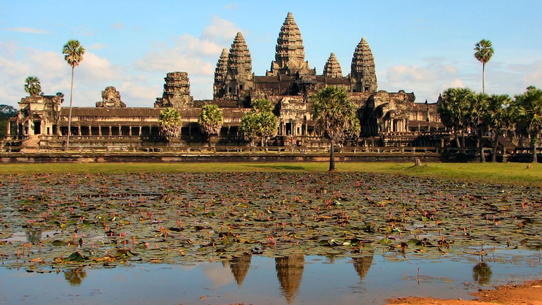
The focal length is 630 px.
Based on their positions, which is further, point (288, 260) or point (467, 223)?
point (467, 223)

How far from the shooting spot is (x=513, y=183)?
102 feet

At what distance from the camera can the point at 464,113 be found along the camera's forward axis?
57.2m

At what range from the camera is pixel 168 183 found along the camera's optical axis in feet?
102

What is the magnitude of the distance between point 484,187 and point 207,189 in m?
12.8

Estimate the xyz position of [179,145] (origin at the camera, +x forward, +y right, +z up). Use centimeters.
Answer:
(7625, -1115, 81)

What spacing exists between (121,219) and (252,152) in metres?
40.6

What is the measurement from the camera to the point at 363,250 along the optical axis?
13875mm

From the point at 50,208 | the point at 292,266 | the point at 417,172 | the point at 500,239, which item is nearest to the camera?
the point at 292,266

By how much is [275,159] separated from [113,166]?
13493 mm

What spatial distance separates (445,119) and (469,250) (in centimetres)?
5464

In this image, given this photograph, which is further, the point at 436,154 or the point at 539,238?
the point at 436,154

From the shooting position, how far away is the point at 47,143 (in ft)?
257

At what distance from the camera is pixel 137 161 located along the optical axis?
5009cm

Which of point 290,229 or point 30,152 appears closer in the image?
point 290,229

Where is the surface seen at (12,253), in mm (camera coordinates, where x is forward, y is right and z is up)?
(13352, -5485, -2150)

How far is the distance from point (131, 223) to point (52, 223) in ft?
6.94

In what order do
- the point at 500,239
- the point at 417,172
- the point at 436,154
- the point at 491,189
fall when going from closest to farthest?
the point at 500,239 → the point at 491,189 → the point at 417,172 → the point at 436,154

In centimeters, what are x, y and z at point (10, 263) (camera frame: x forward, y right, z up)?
(1249, -518, -220)

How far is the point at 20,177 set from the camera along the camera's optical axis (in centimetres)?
3541

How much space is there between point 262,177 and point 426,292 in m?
25.3

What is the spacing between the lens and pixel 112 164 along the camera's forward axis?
1852 inches

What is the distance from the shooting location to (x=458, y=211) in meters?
20.3
